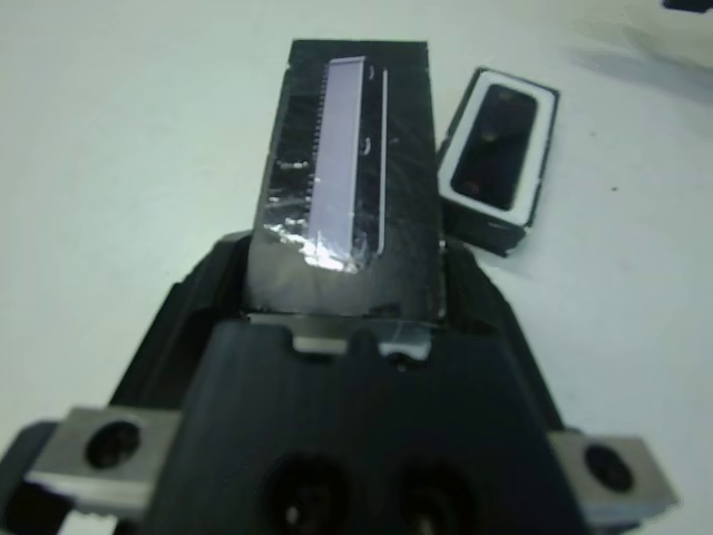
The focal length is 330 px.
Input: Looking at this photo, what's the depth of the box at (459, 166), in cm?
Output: approximately 15.0 cm
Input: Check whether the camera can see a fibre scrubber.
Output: no
